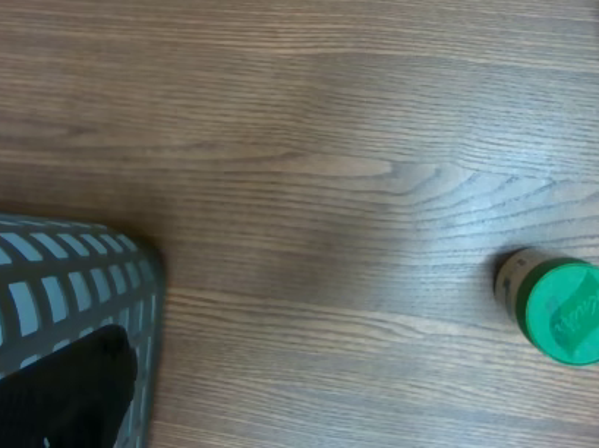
Q: In this picture, the grey basket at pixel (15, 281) is left of the gripper or right?
A: left
Q: The grey basket — how far ahead of the fingertips along the approach axis (cm)?
A: 9.1cm
